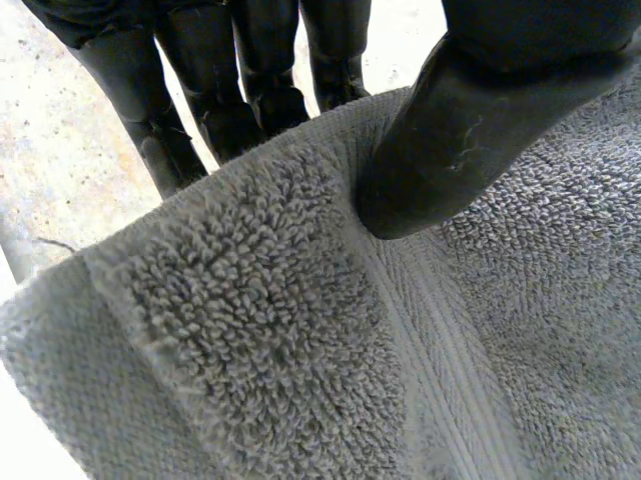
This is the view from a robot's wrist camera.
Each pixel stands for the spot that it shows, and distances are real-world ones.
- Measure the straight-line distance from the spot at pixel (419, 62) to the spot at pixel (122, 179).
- 61.2 centimeters.
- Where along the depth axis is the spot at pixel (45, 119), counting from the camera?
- 64.7 centimeters.
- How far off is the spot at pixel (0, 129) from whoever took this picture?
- 63.3 centimeters.
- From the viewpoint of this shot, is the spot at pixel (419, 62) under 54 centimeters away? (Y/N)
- N.
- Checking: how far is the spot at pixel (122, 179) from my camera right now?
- 65.4 centimeters.
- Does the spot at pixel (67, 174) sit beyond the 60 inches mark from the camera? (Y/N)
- N.
